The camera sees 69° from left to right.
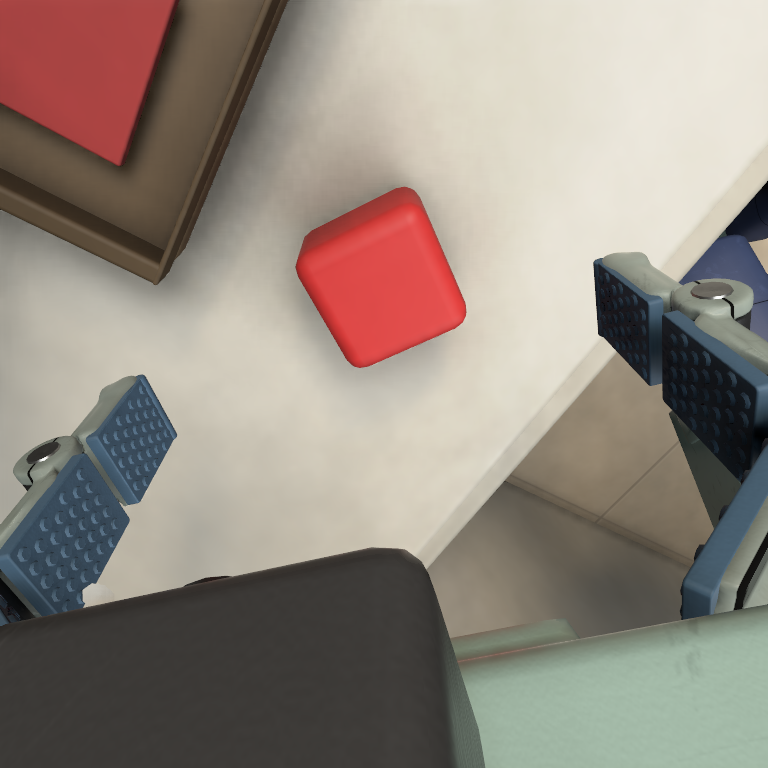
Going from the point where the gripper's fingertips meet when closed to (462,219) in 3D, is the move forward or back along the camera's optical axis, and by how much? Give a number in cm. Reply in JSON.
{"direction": "forward", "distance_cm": 5.0}

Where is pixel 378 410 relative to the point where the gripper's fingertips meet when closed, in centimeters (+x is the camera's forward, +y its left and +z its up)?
(9.4, -0.2, -2.2)

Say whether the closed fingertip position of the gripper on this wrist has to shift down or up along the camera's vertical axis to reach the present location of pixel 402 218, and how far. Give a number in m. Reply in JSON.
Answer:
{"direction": "up", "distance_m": 0.045}

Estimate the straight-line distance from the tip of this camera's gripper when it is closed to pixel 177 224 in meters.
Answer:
0.079

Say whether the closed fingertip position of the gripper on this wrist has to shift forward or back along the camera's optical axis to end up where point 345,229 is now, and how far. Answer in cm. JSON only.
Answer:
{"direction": "forward", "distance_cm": 1.9}

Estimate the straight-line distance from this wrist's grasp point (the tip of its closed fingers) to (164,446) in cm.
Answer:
7.1

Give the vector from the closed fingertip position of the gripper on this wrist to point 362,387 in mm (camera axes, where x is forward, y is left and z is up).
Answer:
(87, 6, -11)

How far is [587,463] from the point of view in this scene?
1.289 metres

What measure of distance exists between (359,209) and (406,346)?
0.177 feet

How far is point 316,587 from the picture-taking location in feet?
0.104

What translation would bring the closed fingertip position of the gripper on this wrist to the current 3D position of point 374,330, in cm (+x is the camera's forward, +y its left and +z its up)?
(2.9, -0.1, 1.0)

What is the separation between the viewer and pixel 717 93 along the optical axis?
0.202 metres

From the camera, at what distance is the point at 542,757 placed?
4.0cm

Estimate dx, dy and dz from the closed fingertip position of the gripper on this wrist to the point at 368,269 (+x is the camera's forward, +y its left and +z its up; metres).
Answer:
(0.017, 0.001, 0.030)

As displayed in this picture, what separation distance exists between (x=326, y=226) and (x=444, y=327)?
59 millimetres

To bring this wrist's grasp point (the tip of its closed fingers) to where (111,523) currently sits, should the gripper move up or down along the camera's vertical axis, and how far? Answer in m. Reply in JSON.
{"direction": "down", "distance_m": 0.045}

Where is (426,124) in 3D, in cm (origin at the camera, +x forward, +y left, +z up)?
(20.4, -1.6, 9.5)

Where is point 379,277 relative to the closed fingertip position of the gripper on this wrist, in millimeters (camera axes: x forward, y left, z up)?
(19, -3, 27)

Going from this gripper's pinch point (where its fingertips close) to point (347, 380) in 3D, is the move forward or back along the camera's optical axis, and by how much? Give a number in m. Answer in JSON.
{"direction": "forward", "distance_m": 0.085}

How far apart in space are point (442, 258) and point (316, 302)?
1.84 inches
